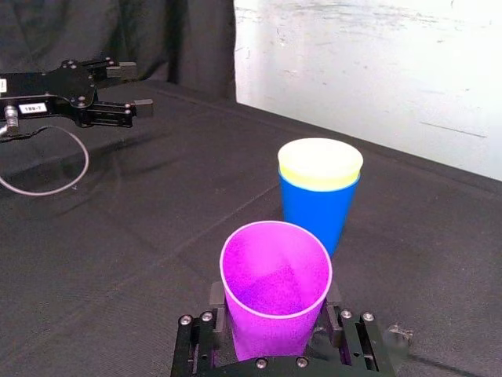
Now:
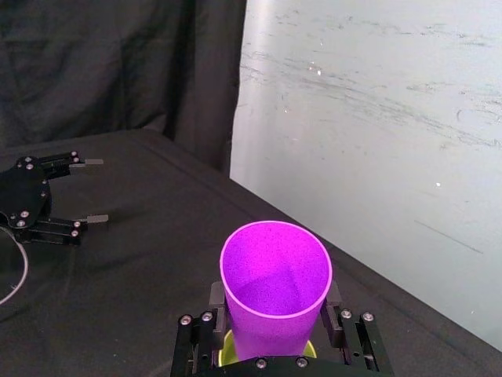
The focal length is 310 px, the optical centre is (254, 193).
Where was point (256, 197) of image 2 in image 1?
[269, 113]
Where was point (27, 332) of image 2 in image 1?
[96, 213]
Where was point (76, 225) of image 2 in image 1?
[127, 106]
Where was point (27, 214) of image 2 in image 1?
[83, 98]
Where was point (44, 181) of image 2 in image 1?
[90, 76]
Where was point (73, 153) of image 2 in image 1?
[107, 58]
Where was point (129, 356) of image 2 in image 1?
[189, 217]
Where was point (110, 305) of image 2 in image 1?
[161, 191]
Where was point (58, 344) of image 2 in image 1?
[125, 217]
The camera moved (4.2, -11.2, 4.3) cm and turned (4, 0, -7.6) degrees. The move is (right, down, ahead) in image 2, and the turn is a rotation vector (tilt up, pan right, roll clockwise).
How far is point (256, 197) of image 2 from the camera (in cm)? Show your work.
Same point in image 1: (269, 113)
Lens distortion: small
With the camera's turn undone = (269, 113) rotated by (-4, 0, 7.6) degrees = (278, 138)
Shift in y = 138 − 197 = -59 px
Pixels from centre = 138 − 193 = -55 px
Depth = (focal length × move down − pixels from centre × move ahead) ÷ shift = (310 × (-11.2) − (-55) × 4.3) ÷ (-59) = (-3472 − (-236.5)) ÷ (-59) = -3235.5 ÷ (-59) = 54.8 cm
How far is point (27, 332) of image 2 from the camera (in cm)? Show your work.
Same point in image 1: (96, 213)
Lens distortion: small
With the camera's turn undone = (96, 213) rotated by (-4, 0, 7.6) degrees = (93, 214)
Shift in y = 214 − 332 = -118 px
Pixels from centre = 214 − 193 = 21 px
Depth = (focal length × move down − pixels from centre × move ahead) ÷ shift = (310 × (-11.2) − 21 × 4.3) ÷ (-118) = (-3472 − 90.3) ÷ (-118) = -3562.3 ÷ (-118) = 30.2 cm
